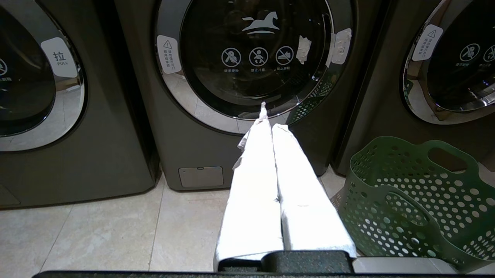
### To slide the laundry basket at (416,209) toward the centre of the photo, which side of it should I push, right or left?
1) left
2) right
2

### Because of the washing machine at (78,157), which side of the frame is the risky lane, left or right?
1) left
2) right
1

